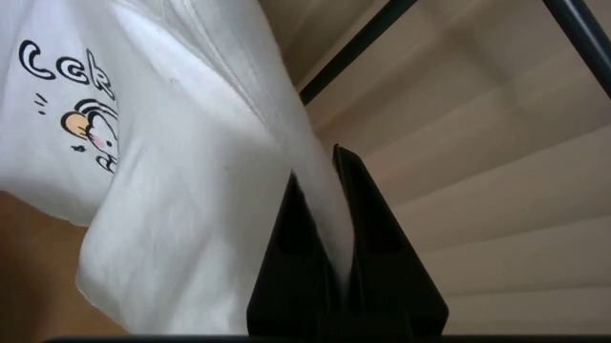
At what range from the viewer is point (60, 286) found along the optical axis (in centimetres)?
85.2

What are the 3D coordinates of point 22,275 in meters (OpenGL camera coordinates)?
(-0.764, -0.280, -0.815)

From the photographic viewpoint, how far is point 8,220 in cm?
83.8

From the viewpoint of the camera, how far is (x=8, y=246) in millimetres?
820

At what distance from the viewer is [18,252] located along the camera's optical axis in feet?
2.709

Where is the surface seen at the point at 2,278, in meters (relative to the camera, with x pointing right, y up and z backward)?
(-0.795, -0.279, -0.792)

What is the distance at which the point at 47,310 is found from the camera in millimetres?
819

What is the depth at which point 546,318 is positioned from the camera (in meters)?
0.744

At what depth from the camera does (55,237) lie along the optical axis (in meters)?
0.884

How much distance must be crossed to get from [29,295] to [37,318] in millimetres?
66

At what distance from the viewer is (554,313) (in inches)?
28.88

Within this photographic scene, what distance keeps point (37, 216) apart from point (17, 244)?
0.086 m

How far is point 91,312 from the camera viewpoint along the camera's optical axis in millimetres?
875

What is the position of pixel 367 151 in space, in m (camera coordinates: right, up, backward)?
(0.157, 0.052, -0.747)
